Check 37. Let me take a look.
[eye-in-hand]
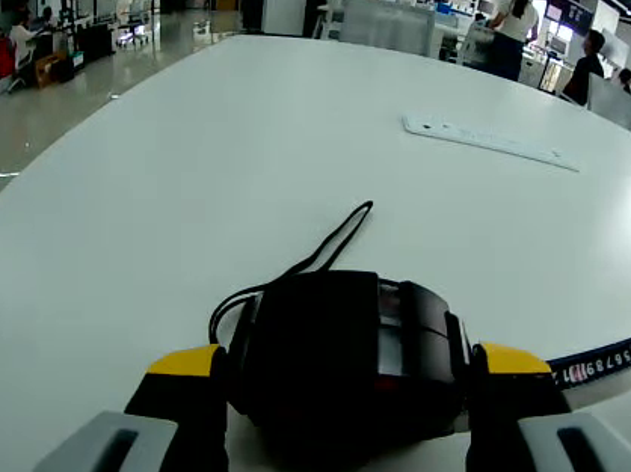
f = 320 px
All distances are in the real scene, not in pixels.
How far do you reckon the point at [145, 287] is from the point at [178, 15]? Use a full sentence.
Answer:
Measured in 3D, the distance from the point at [145, 287] to the point at [178, 15] is 6732 millimetres.
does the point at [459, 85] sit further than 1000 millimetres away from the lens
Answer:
Nope.
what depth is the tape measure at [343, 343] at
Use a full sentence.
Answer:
The z-distance from the camera to the tape measure at [343, 343] is 79 millimetres.
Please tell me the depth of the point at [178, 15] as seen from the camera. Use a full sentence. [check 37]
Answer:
Measured from the camera, the point at [178, 15] is 4709 millimetres away.
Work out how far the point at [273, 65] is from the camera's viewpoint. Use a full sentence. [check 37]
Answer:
The distance between the lens and the point at [273, 65] is 541 millimetres.
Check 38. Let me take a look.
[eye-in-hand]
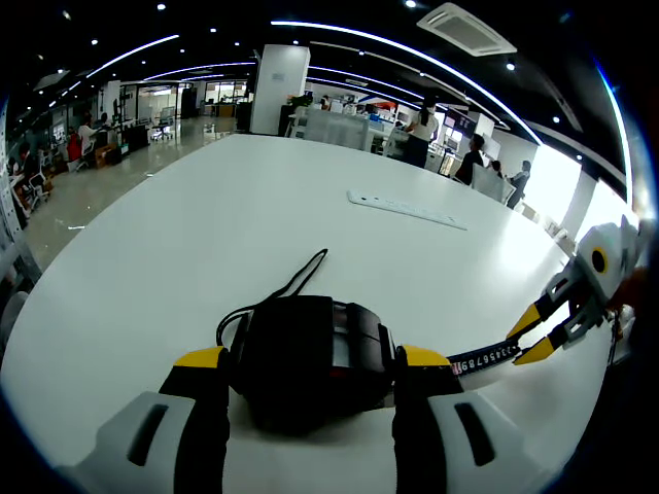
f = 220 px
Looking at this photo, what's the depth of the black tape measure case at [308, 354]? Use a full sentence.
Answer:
From the lens, the black tape measure case at [308, 354] is about 79 millimetres away.
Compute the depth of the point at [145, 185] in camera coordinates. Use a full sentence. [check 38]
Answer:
Measured from the camera, the point at [145, 185] is 325 millimetres away.
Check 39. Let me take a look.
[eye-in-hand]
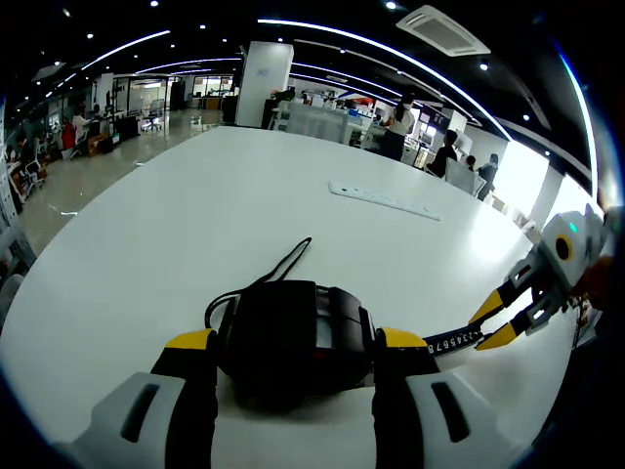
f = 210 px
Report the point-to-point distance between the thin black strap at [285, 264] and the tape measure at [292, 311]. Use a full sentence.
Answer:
The thin black strap at [285, 264] and the tape measure at [292, 311] are 134 millimetres apart.
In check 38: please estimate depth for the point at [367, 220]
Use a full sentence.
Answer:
Seen from the camera, the point at [367, 220] lies at a depth of 344 millimetres.
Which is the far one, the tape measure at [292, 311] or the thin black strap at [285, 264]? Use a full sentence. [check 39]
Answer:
In terms of distance to the camera, between the tape measure at [292, 311] and the thin black strap at [285, 264] the larger belongs to the thin black strap.
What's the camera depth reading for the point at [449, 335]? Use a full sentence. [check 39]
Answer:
The distance from the camera to the point at [449, 335] is 139 millimetres.
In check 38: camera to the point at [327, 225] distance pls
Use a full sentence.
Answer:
The distance between the lens and the point at [327, 225] is 307 millimetres.
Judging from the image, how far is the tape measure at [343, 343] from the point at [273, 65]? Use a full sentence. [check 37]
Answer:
Going straight from the tape measure at [343, 343] to the point at [273, 65] covers 585 millimetres.
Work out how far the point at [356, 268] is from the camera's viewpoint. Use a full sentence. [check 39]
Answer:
The distance from the camera to the point at [356, 268] is 236 millimetres.
